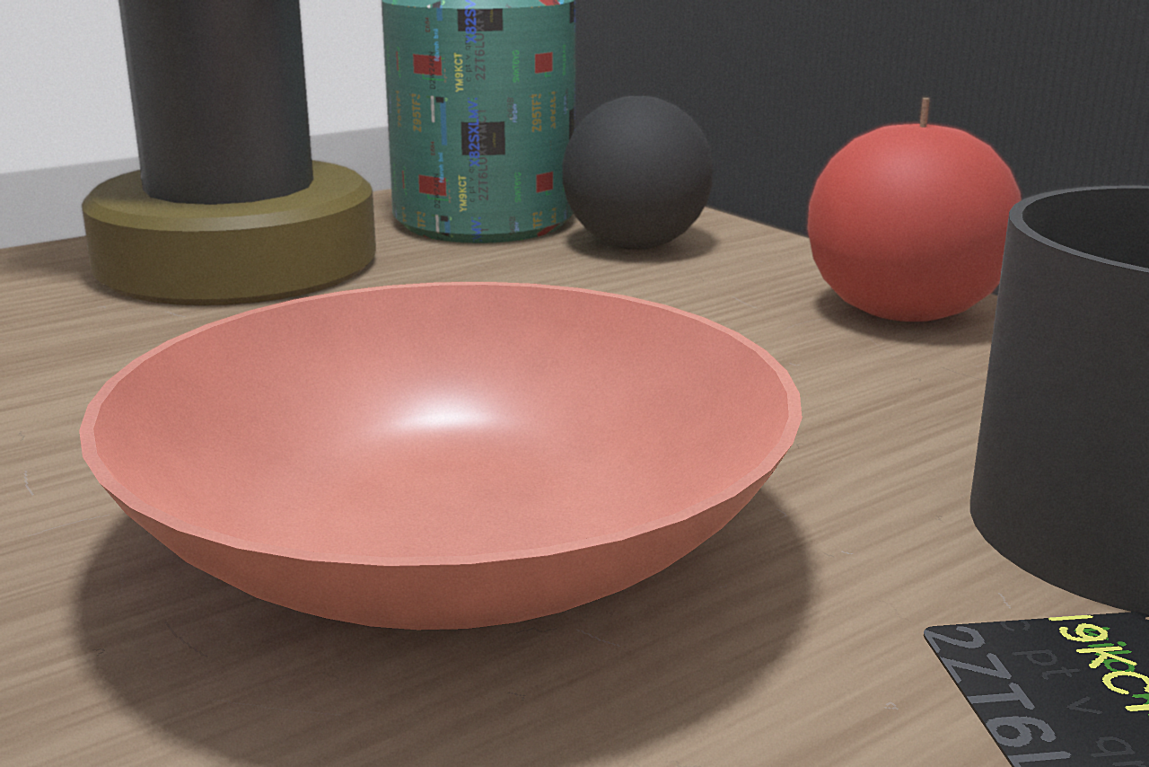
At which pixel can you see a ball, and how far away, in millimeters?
(637, 172), 521 millimeters

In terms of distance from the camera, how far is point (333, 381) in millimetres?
363

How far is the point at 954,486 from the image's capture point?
0.346m

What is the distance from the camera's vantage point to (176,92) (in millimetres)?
479

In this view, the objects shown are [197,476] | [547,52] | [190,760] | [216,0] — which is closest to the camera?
[190,760]

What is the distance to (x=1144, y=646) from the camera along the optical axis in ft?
0.897

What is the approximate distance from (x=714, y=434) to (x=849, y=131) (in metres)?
3.374

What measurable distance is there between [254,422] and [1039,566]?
8.10 inches

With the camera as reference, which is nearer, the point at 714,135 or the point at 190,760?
the point at 190,760

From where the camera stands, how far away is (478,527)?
316mm

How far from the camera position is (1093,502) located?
0.285 m

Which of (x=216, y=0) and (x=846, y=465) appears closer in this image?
(x=846, y=465)

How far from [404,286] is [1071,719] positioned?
220mm

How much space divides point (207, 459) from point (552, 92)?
0.948ft

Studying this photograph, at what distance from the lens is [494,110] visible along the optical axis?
543 mm

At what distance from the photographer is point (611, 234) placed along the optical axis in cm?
54.2

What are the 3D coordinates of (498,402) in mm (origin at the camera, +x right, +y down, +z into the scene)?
(-22, 6, 369)

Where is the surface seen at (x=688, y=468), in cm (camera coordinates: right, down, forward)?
(2.9, 2.2, 32.4)
